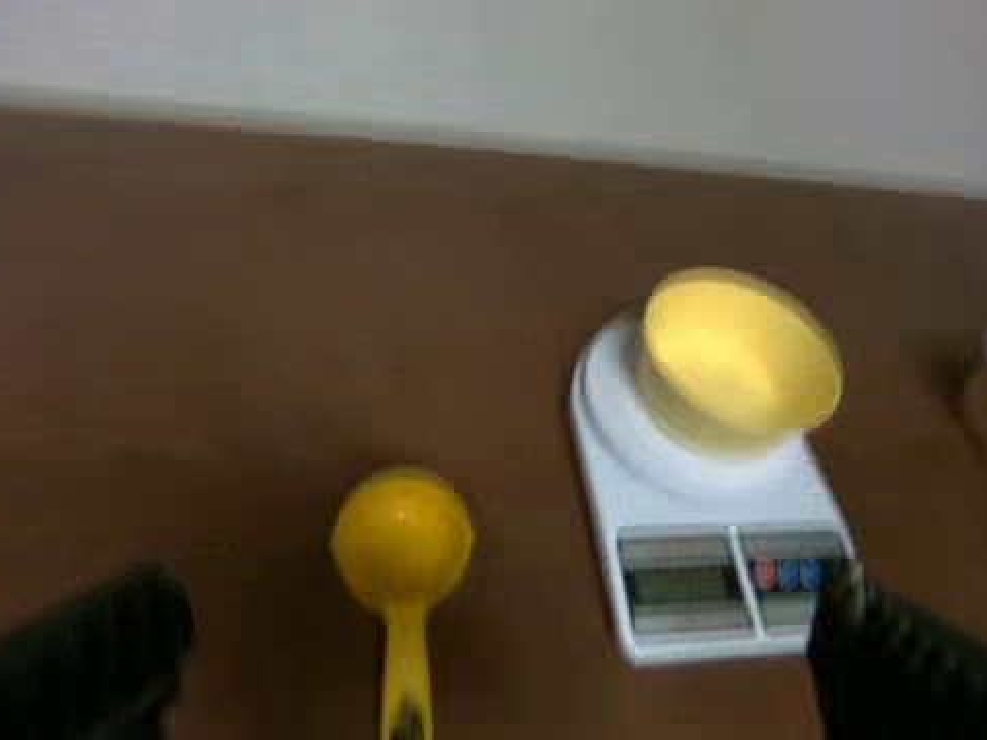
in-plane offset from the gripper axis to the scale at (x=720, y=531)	right: 0.12 m and down: 0.18 m
